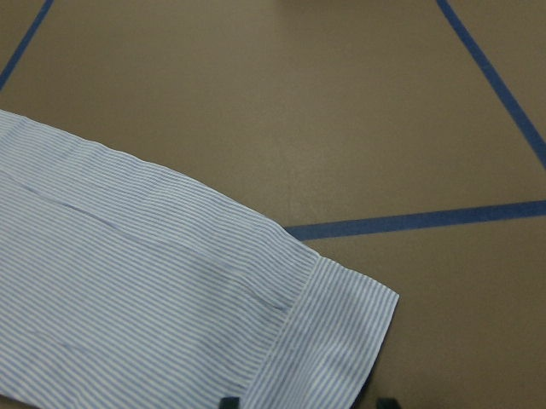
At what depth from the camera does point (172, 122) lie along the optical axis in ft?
0.954

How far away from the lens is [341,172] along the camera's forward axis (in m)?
0.248

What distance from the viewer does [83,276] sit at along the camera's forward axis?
21.8 cm

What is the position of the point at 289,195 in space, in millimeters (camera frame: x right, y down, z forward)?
(9, -5, 240)

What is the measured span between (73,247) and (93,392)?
3.39 inches

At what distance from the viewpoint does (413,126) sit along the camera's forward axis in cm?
26.7

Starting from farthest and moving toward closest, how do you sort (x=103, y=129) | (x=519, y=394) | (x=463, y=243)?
1. (x=103, y=129)
2. (x=463, y=243)
3. (x=519, y=394)

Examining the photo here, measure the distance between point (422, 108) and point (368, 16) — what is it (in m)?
0.131

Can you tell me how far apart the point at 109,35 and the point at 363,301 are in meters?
0.342

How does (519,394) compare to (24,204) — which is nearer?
(519,394)

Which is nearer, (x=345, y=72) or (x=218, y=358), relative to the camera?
(x=218, y=358)

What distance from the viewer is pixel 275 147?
10.46 inches

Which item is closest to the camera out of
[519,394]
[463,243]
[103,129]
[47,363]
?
[519,394]

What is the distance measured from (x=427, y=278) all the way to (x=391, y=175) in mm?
69

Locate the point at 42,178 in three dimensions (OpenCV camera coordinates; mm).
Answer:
(-157, -17, 267)

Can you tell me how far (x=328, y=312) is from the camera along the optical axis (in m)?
0.193

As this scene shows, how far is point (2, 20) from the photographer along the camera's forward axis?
0.416 metres

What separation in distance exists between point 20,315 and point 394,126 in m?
0.250

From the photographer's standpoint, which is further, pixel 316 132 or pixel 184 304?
pixel 316 132

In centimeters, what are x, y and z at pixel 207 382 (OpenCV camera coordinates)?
(-3.0, 8.1, 17.8)

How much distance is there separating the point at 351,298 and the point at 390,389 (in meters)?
0.043

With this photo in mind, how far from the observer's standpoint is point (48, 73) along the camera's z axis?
1.133 ft

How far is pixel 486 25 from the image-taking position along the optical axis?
332 millimetres
